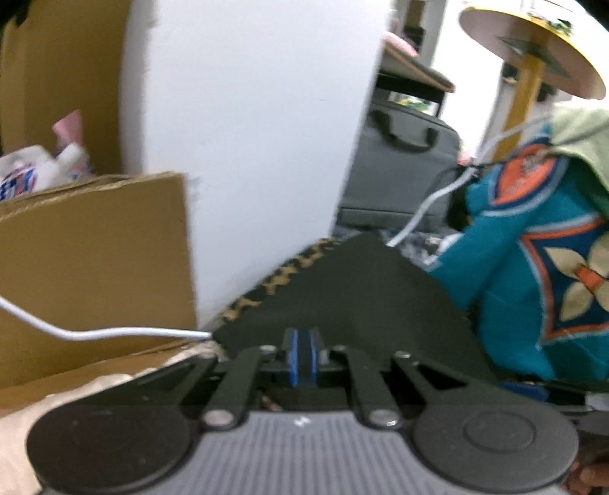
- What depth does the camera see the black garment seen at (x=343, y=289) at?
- Its depth is about 27.4 cm.
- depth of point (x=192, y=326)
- I'd estimate 30.8 cm.
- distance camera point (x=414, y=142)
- It's about 54.0 cm away.
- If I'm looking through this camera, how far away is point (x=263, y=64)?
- 20.6 cm or so.
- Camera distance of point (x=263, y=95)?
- Roughly 22.8 cm from the viewpoint.
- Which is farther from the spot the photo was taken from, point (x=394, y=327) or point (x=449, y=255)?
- point (x=449, y=255)
